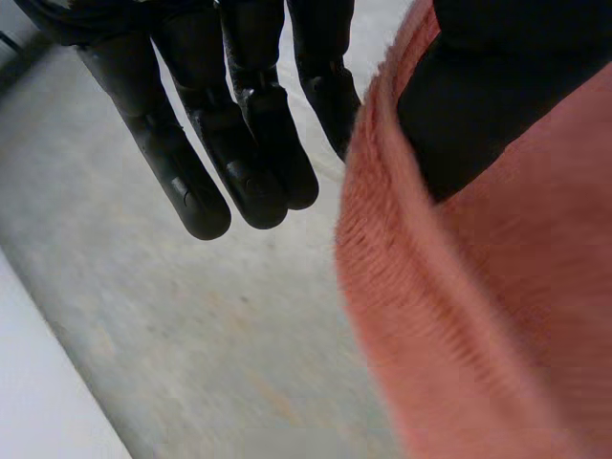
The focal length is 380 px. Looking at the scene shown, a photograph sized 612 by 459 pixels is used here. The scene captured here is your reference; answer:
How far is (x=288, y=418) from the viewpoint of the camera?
1.778 feet

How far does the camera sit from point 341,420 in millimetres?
521

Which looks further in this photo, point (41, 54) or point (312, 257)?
point (41, 54)

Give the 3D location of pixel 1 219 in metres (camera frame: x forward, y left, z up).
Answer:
(0.881, 0.724, 0.031)

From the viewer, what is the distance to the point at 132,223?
0.765m

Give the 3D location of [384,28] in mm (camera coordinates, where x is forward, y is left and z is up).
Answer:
(771, -161, 424)

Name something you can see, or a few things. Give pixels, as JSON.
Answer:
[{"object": "orange towel", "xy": [478, 316]}]

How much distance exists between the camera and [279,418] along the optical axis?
545mm

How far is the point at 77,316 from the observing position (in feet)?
2.355

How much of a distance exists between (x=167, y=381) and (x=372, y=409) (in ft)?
1.104

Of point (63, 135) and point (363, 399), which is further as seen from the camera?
point (63, 135)

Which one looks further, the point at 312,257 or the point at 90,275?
the point at 90,275

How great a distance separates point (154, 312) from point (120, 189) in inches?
11.90

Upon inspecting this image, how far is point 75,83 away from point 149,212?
529 millimetres

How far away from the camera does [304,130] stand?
0.733 meters

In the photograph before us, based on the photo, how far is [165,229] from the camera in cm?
73.5

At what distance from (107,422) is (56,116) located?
77.9 centimetres

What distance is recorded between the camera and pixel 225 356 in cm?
60.5
